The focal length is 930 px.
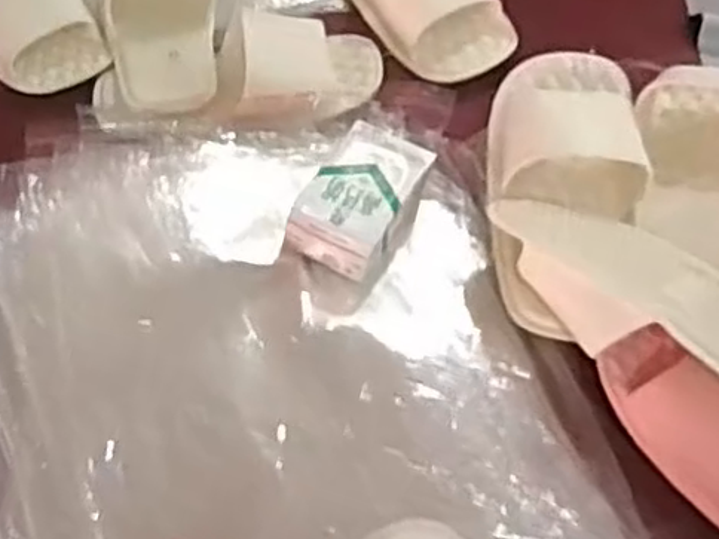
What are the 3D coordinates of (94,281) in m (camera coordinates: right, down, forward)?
(-0.179, 0.008, 0.598)

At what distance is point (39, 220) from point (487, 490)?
13.28 inches

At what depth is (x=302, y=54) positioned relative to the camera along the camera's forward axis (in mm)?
737

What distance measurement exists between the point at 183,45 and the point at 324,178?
0.20 m

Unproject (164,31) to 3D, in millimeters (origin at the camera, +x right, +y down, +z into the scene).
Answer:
(-167, -200, 761)

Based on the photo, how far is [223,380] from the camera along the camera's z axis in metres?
0.59

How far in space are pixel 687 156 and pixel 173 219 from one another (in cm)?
36.9

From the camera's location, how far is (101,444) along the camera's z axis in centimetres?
55.3

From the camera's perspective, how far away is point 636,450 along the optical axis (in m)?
0.59

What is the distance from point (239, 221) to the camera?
2.127 feet

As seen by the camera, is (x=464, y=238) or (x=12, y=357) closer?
(x=12, y=357)

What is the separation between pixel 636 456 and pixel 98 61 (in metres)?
0.49

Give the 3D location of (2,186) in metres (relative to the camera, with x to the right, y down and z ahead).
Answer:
(-0.260, -0.060, 0.635)

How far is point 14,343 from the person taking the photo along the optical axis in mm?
570

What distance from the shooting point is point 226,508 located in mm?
552

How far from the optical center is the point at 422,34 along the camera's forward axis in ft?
2.60

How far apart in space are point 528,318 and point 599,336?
5.1 cm

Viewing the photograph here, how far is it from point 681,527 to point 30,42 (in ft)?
1.93

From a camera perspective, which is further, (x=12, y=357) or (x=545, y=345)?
(x=545, y=345)

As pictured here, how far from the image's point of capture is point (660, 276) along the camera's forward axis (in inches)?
24.70
